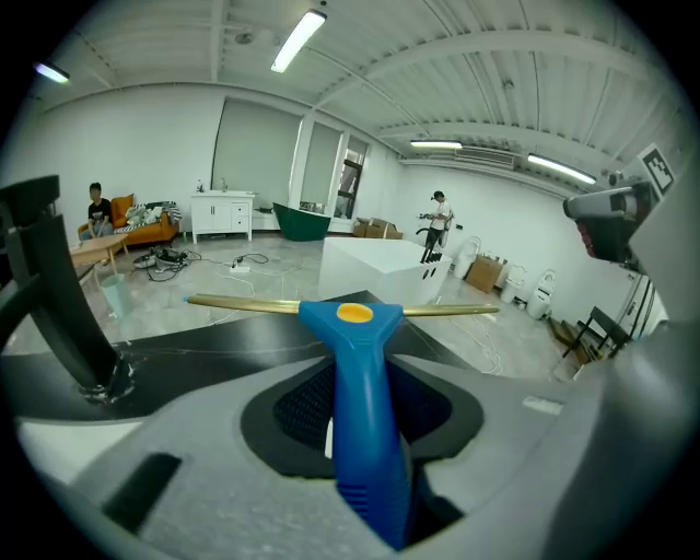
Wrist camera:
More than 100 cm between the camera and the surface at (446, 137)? Yes
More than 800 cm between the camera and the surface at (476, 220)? No
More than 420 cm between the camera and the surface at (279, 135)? No
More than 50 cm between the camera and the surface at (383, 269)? Yes
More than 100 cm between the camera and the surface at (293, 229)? Yes
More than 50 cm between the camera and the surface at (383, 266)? Yes
